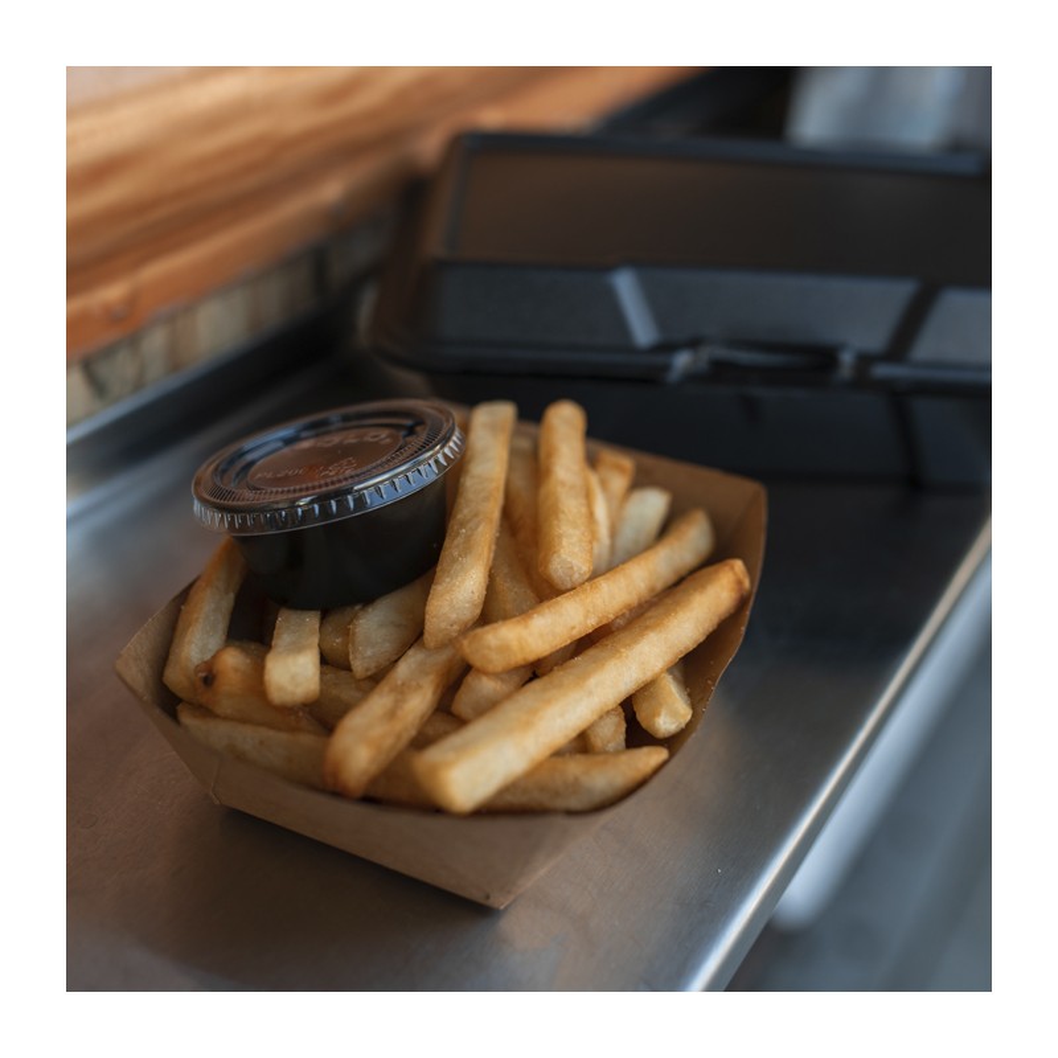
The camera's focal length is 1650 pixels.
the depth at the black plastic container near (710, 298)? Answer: 21.2 in
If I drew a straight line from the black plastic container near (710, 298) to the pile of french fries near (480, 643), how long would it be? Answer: 7.8 in
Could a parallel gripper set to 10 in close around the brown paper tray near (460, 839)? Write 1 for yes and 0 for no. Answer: 1
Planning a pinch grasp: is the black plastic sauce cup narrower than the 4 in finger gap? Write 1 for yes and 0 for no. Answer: 1
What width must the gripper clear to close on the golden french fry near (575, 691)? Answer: 0.6 in
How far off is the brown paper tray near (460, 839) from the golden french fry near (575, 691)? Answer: 1.7 in
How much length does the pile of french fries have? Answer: 5.5 in
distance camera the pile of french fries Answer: 15.2 in
